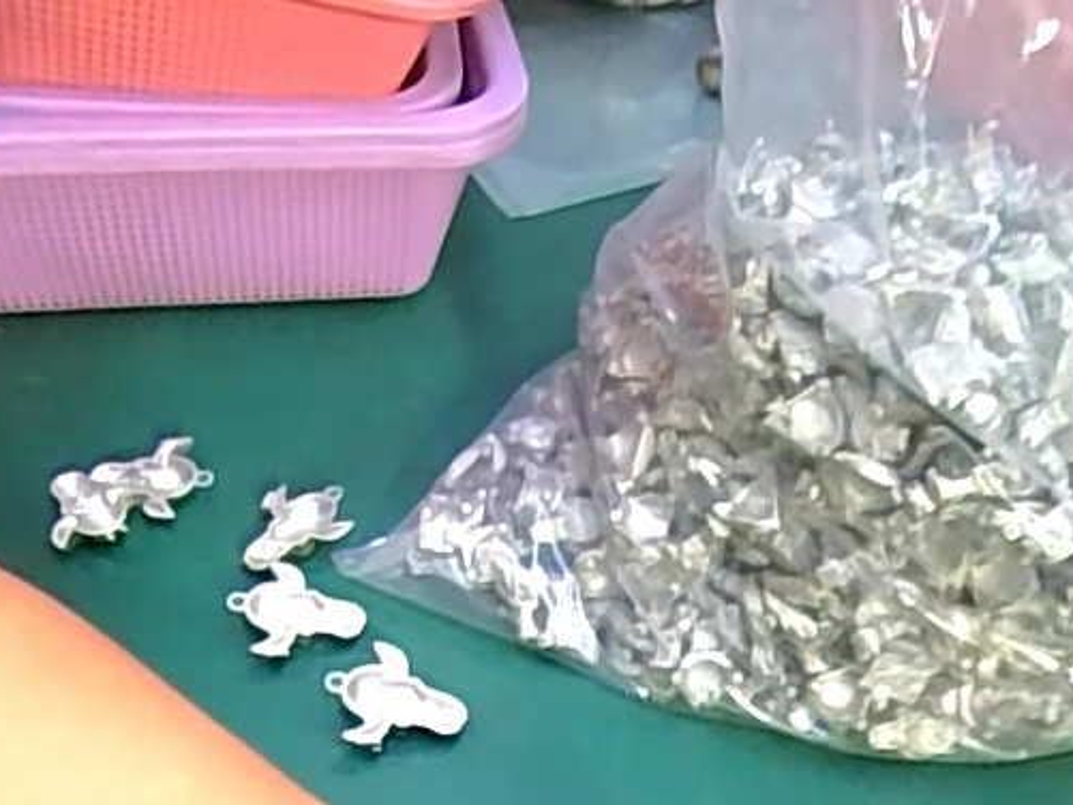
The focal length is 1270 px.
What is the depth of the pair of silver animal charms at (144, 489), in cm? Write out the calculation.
Edge pixels: (51, 528), (213, 475)
True size ≈ 5.1 cm
Size in pixels = √((213 − 51)² + (528 − 475)²) = 170 px
Distance = focal length × true size / size in pixels = 1270 × 5.1 / 170 = 38.1 cm
